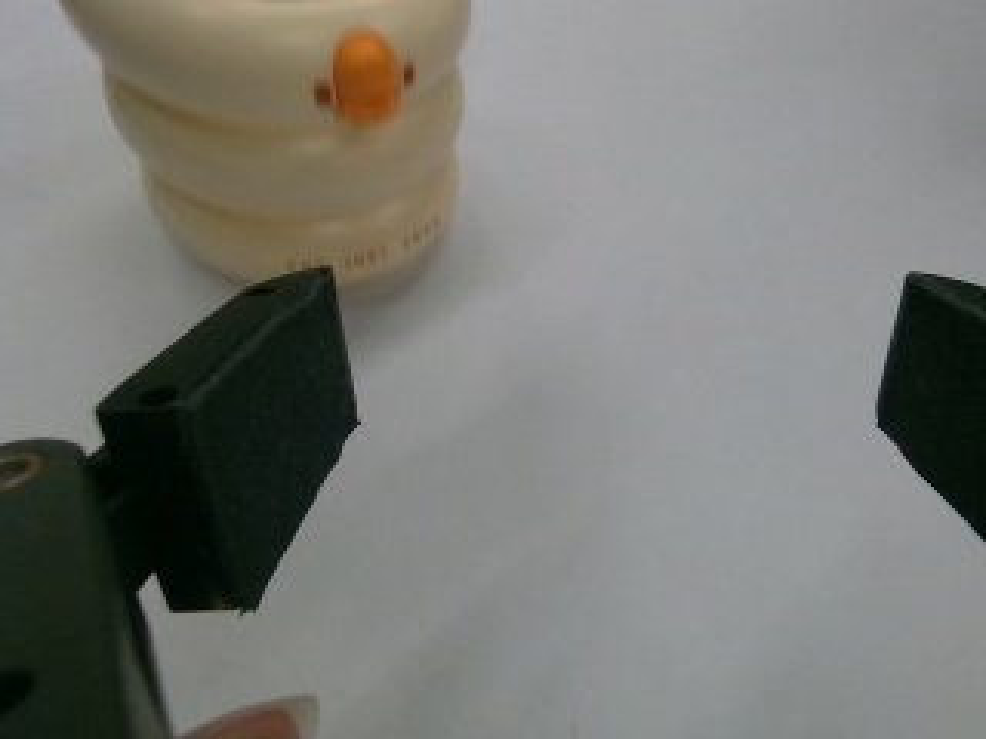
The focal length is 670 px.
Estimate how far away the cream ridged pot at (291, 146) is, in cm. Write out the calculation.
Physical span ≈ 8.7 cm
Edge pixels: (127, 143), (454, 143)
Apparent span = 454 − 127 = 327 px
Depth = focal length × physical span / apparent span = 670 × 8.7 / 327 = 17.8 cm
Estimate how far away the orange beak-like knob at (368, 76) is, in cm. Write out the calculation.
Physical span ≈ 1.6 cm
Edge pixels: (334, 76), (402, 76)
Apparent span = 402 − 334 = 68 px
Depth = focal length × physical span / apparent span = 670 × 1.6 / 68 = 15.8 cm
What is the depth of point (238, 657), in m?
0.165
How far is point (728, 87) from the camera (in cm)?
35.1
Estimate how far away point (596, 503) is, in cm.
20.7
